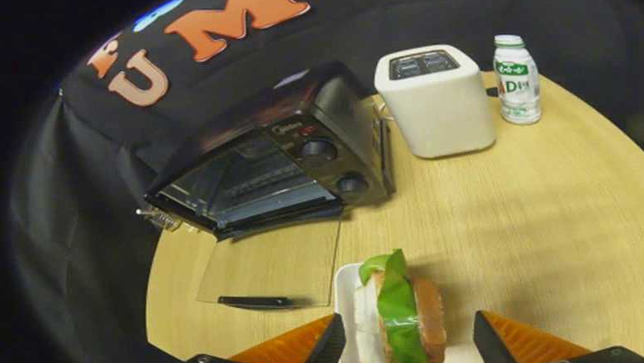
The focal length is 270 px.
| farther one between the table located at (574, 231) and the point at (345, 219) | point at (345, 219) |
| the point at (417, 138) farther than the point at (316, 85) by (meters) | 0.051 |
| the point at (231, 173) distance from viewpoint (meters) | 0.568 |
| depth to the point at (576, 118) (meters) | 0.276 |
| the point at (317, 294) distance from viewpoint (meters) | 0.325 |
| estimated depth of the point at (430, 346) (meters) | 0.114 |
